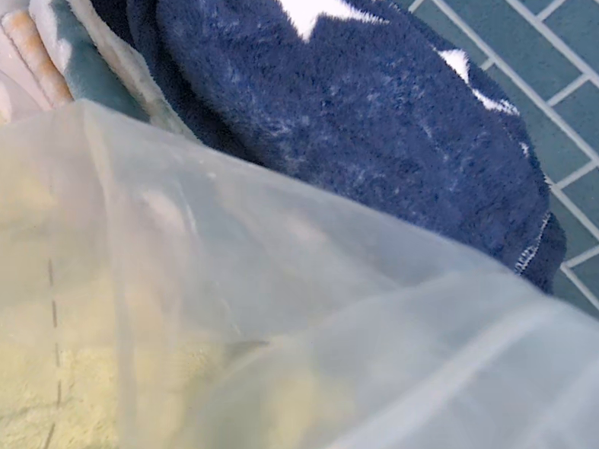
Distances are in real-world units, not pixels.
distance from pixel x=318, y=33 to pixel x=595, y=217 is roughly 15.6 in
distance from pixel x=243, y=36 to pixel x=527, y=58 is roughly 15.3 in
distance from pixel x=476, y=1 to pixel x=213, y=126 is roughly 15.6 in
